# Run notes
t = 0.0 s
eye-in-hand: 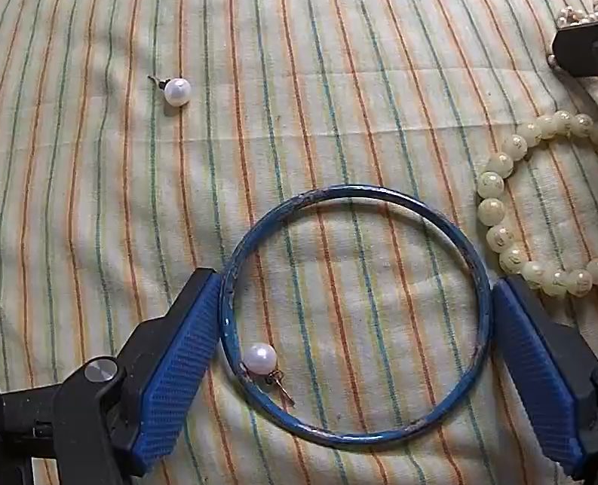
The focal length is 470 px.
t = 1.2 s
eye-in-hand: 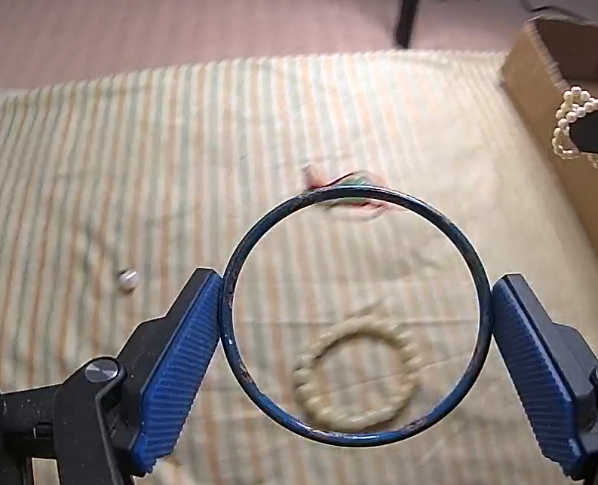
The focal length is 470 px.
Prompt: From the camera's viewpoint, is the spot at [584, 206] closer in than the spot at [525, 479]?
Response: no

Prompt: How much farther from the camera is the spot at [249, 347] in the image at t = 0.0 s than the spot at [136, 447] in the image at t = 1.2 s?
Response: 4.5 cm

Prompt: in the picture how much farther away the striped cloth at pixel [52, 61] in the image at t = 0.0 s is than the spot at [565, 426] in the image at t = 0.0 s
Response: 7.2 cm

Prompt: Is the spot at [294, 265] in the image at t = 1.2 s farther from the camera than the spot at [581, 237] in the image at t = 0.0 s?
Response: yes

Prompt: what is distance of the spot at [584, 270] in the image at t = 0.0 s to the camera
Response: 11.3 cm

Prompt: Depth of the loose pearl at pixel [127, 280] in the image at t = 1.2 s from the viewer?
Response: 22.9 cm

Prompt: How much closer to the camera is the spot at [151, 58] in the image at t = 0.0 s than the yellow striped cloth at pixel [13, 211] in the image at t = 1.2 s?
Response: 9.8 cm

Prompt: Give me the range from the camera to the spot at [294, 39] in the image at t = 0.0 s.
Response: 14.0 cm

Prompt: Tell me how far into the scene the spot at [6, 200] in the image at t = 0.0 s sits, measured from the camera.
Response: 12.7 cm

